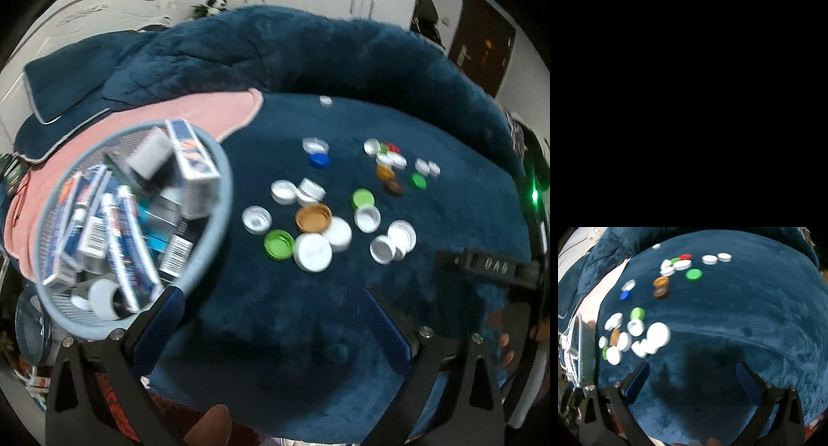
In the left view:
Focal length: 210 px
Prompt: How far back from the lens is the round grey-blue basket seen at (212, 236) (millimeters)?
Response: about 143 millimeters

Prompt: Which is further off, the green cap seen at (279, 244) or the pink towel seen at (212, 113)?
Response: the pink towel

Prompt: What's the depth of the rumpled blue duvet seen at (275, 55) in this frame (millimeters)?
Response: about 391 millimeters

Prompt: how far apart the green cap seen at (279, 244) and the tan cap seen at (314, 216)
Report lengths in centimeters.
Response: about 5.0 centimeters

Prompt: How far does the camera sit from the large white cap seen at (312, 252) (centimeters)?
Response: about 20.4 centimeters

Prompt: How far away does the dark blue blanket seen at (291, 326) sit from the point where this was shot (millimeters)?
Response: about 177 millimeters

